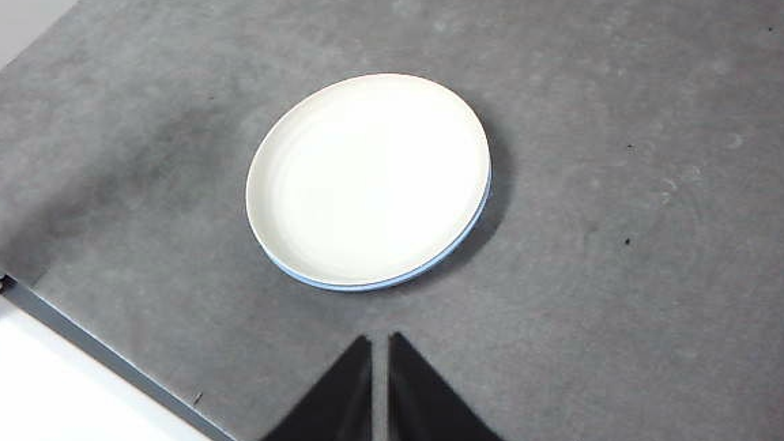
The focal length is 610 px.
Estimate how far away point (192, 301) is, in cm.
50.6
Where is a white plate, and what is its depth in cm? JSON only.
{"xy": [368, 185], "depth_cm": 51.3}
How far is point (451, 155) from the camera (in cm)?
50.1
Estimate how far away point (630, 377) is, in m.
0.384
